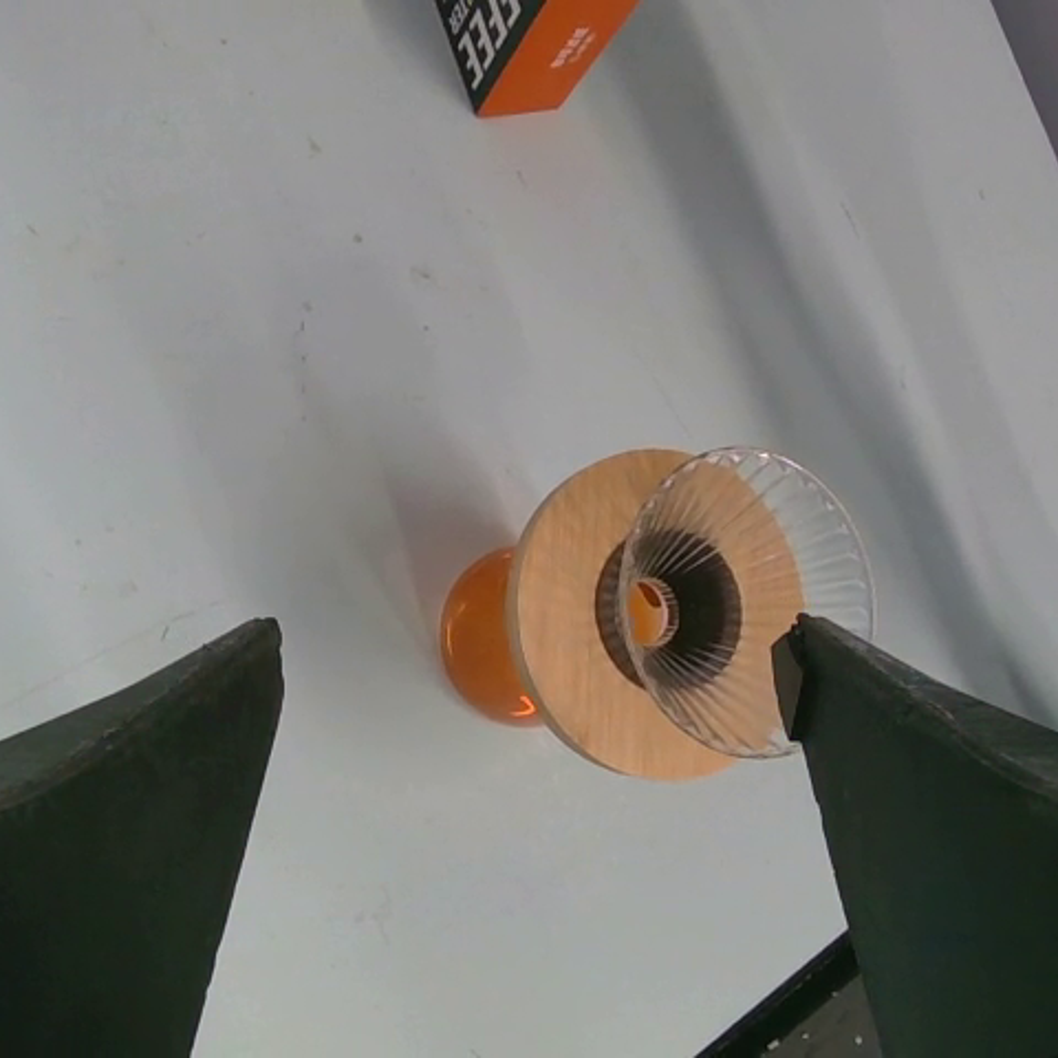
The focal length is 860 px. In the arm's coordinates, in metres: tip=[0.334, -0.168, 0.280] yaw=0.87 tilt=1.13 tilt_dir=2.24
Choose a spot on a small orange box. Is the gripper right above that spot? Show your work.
Small orange box: at (525, 54)
Going straight down, the gripper lands at: (313, 686)
Offset right in the image ≈ 0.080 m
Offset up in the image ≈ 0.311 m
Image right, in the arm's axes = (cos(yaw), sin(yaw)) = (cos(0.87), sin(0.87)) = (0.645, 0.764)
Image up, in the arm's axes = (-sin(yaw), cos(yaw)) = (-0.764, 0.645)
Move = offset right × image right + offset up × image up = 0.080 × (0.645, 0.764) + 0.311 × (-0.764, 0.645) = (-0.186, 0.262) m
Target = tip + move = (0.334, -0.168) + (-0.186, 0.262) = (0.148, 0.094) m
Length of the move = √((-0.186)² + 0.262²) = 0.321 m
Lined up (within 0.02 m)? 0.321 ≥ 0.02, so no
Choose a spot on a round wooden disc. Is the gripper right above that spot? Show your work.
Round wooden disc: at (598, 710)
Going straight down, the gripper lands at: (313, 686)
Offset right in the image ≈ 0.077 m
Offset up in the image ≈ -0.012 m
Image right, in the arm's axes = (cos(yaw), sin(yaw)) = (cos(0.87), sin(0.87)) = (0.645, 0.764)
Image up, in the arm's axes = (-sin(yaw), cos(yaw)) = (-0.764, 0.645)
Move = offset right × image right + offset up × image up = 0.077 × (0.645, 0.764) + (-0.012) × (-0.764, 0.645) = (0.059, 0.051) m
Target = tip + move = (0.334, -0.168) + (0.059, 0.051) = (0.393, -0.117) m
Length of the move = √(0.059² + 0.051²) = 0.078 m
Lined up (within 0.02 m)? 0.078 ≥ 0.02, so no
